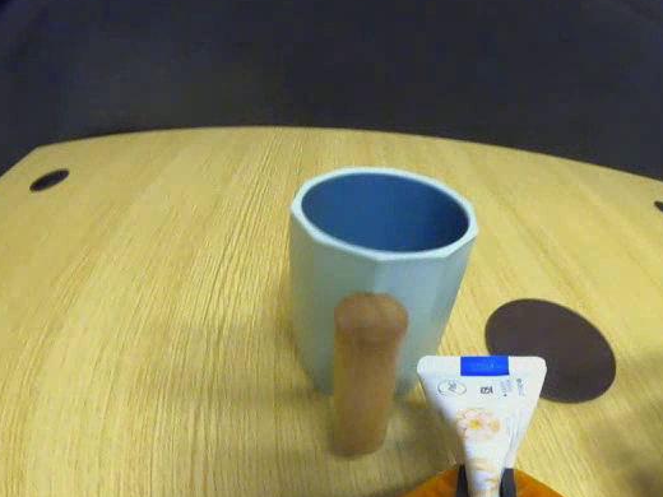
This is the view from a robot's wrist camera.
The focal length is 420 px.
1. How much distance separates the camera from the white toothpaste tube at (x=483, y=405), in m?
About 0.130 m
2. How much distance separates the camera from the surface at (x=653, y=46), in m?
About 0.424 m
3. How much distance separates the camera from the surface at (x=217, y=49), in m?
About 0.506 m
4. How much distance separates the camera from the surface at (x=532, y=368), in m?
About 0.140 m
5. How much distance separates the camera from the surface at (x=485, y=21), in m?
About 0.449 m
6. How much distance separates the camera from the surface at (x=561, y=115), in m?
About 0.524 m
